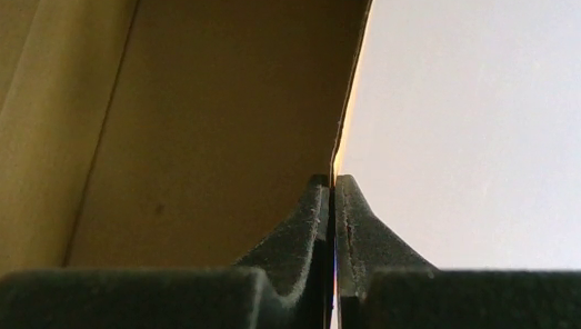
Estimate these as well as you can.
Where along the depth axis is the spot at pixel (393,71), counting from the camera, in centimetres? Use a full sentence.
The depth of the spot at pixel (393,71) is 64.6cm.
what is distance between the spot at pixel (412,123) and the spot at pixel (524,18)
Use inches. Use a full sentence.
From the spot at pixel (412,123) to the spot at pixel (524,18) it is 8.0in.
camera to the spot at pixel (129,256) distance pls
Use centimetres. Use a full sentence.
From the viewpoint of this photo, the spot at pixel (129,256) is 18.6cm away.
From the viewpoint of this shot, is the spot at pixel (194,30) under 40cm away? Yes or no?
yes
